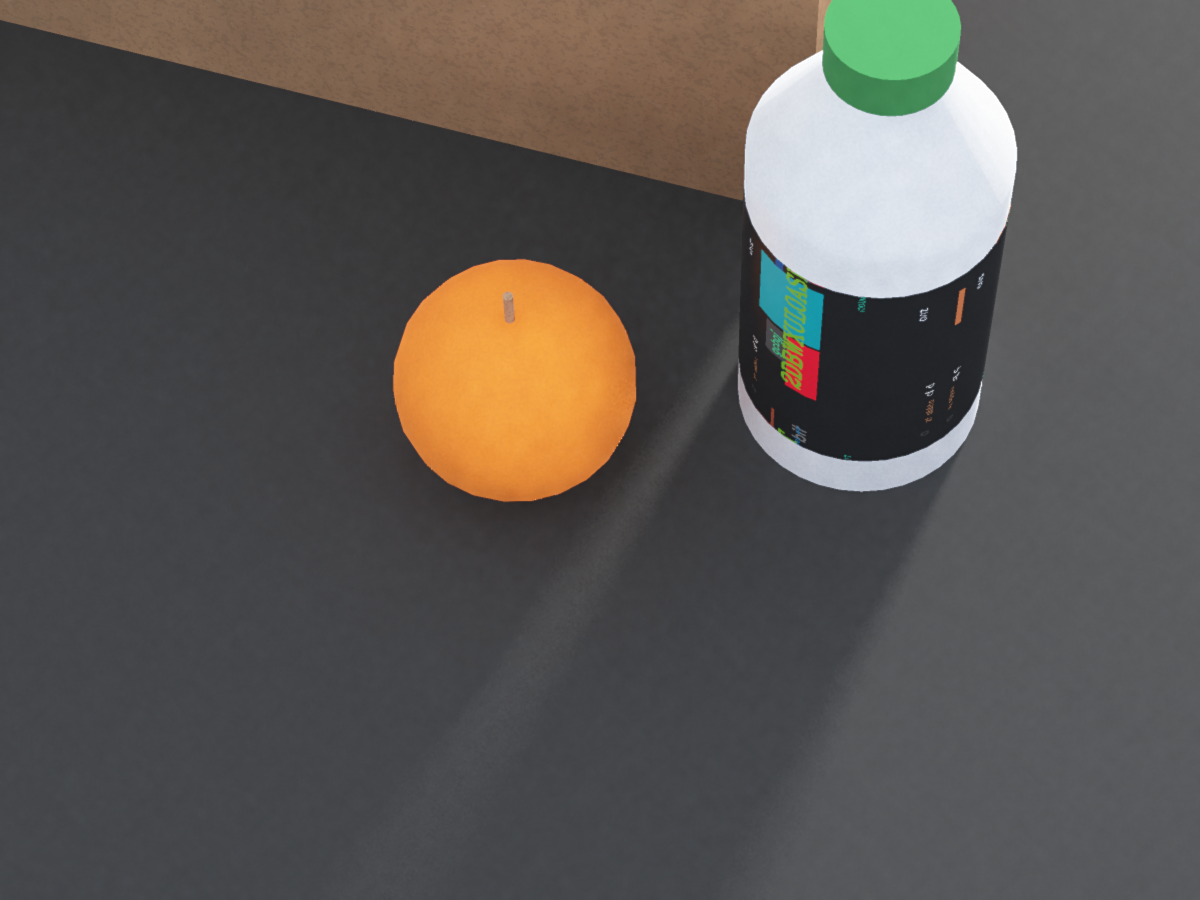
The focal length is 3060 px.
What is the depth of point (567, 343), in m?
0.74
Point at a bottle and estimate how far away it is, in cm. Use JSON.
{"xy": [872, 248], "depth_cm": 69.3}
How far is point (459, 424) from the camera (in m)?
0.74
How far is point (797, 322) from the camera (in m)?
0.73
